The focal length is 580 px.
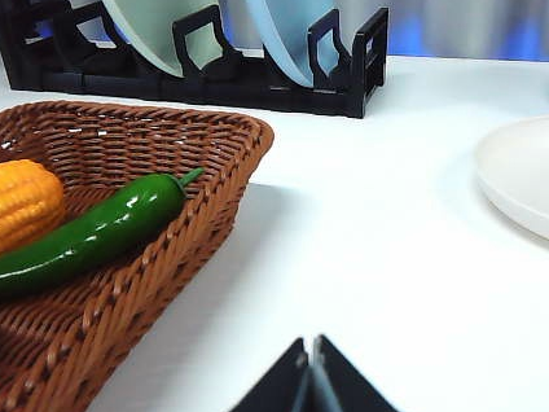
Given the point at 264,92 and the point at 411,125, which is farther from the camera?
the point at 264,92

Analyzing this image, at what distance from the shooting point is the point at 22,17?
0.663 meters

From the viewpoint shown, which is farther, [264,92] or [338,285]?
[264,92]

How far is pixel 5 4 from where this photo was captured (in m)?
0.867

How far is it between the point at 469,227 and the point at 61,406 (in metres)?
0.274

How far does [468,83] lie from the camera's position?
63.8cm

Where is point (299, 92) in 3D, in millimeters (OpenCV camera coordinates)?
(25, -110, 574)

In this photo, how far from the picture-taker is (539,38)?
70.3cm

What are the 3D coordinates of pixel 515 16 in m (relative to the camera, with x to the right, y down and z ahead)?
(0.291, -0.228, 0.703)

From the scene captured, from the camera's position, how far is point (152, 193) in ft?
1.099

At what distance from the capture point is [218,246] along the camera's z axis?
1.196 ft

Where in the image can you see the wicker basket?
(82, 305)

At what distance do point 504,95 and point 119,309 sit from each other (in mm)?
504

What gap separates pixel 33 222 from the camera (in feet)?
1.088

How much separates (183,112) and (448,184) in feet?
0.657

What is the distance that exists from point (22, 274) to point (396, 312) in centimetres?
19.2

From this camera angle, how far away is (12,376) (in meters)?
0.262

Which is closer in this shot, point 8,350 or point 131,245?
point 8,350
